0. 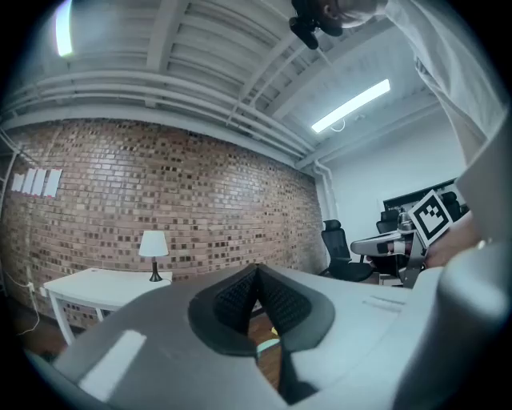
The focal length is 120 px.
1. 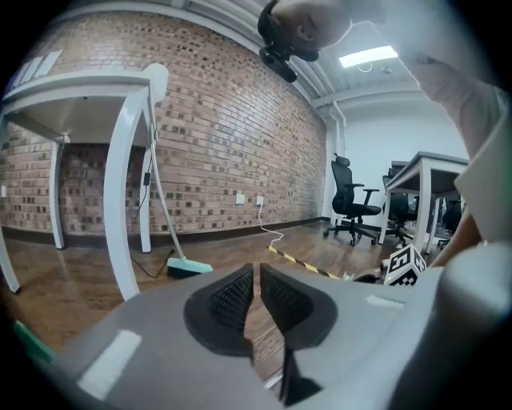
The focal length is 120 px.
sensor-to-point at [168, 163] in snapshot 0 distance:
1.1 meters
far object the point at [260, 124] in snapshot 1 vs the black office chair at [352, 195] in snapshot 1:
The black office chair at [352, 195] in snapshot 1
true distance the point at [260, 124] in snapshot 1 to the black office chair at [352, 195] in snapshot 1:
1.5 meters
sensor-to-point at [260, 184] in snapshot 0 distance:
1.8 meters
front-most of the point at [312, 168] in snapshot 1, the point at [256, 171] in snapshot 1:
The point at [256, 171] in snapshot 1
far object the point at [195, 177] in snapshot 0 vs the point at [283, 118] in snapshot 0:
The point at [283, 118] in snapshot 0
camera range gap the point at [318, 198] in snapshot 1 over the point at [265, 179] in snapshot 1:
1.0 meters
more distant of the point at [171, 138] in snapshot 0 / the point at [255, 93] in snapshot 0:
The point at [255, 93] in snapshot 0
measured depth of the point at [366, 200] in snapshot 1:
1.3 meters
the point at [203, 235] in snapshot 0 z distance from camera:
1.2 meters
